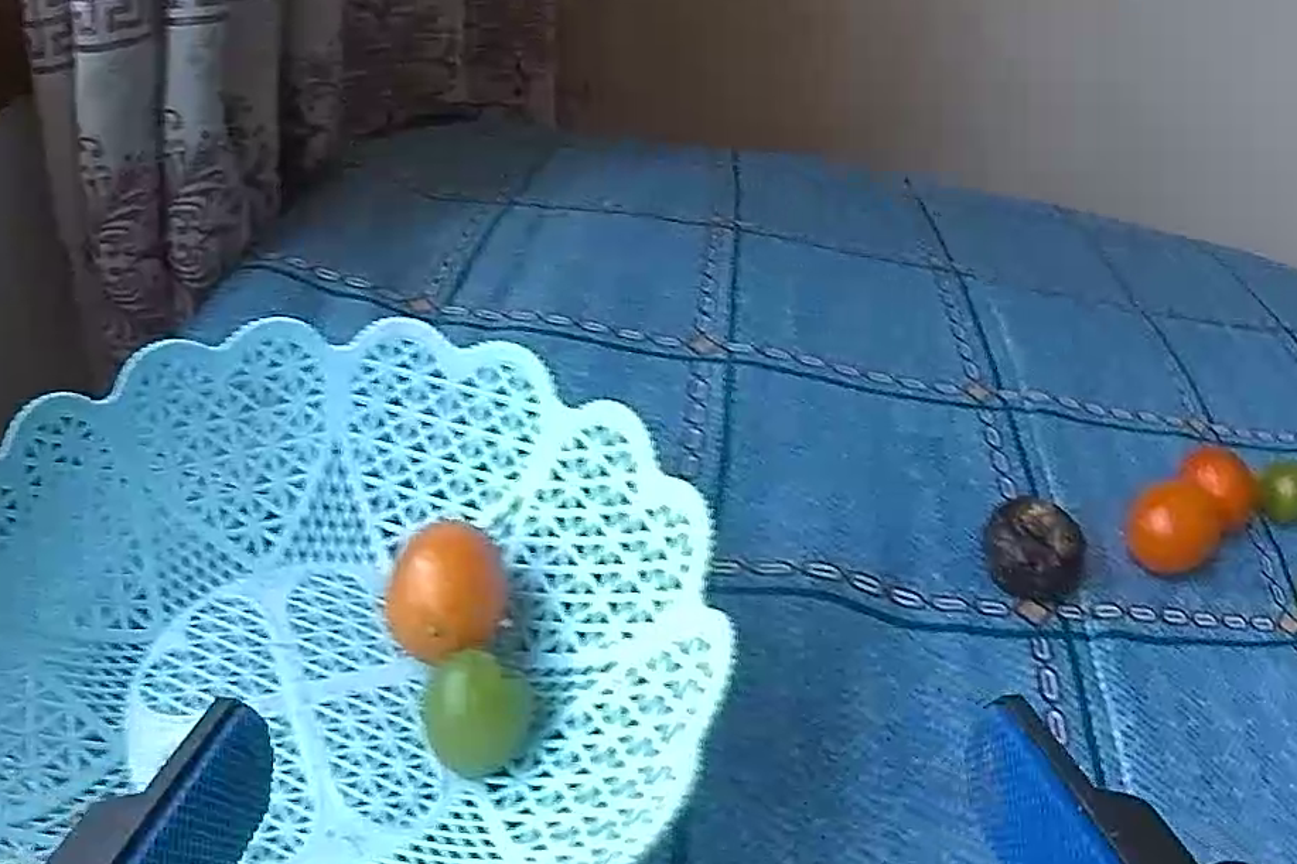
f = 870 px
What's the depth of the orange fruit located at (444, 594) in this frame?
Maybe 213 mm.
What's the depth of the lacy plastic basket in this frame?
Maybe 249 mm.
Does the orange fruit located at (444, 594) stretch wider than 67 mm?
No
